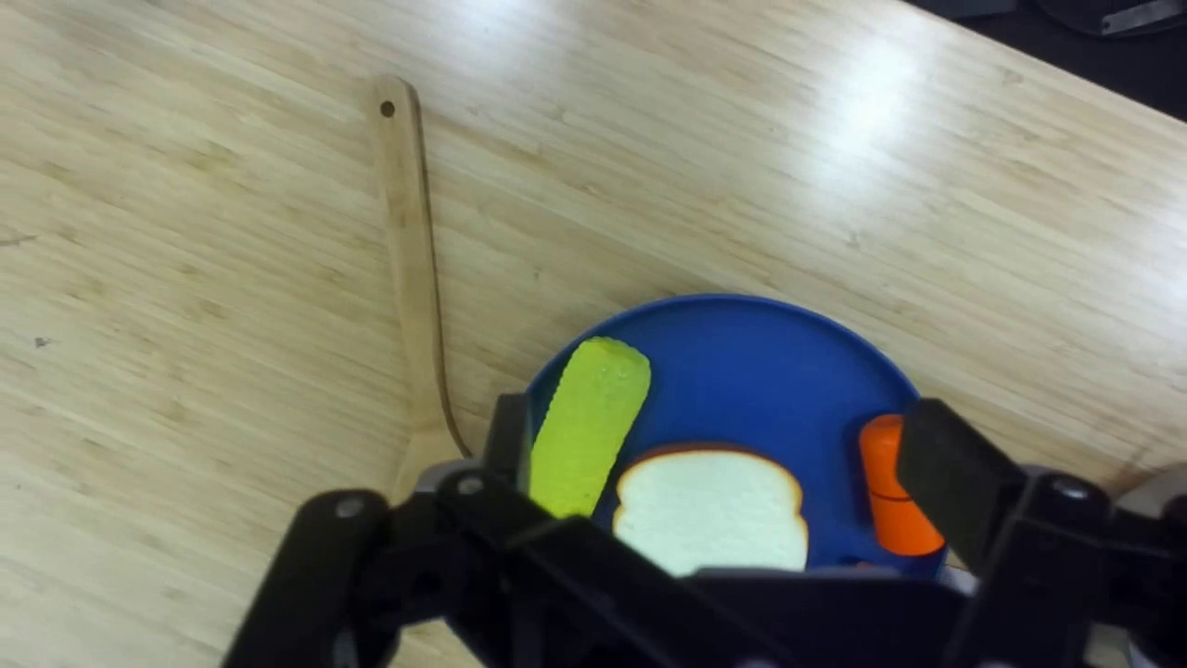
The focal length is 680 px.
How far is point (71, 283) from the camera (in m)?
0.40
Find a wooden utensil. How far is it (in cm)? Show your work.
Pixel: (393, 109)
Edges: (405, 82), (430, 465)
Span in the image = sqrt((430 - 405)^2 + (465 - 82)^2) = 384 px
True span: about 20.8 cm
Depth = focal length * true span / span in the image = 680 * 20.8 / 384 = 36.8 cm
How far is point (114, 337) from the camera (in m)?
0.40
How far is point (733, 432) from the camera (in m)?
0.38
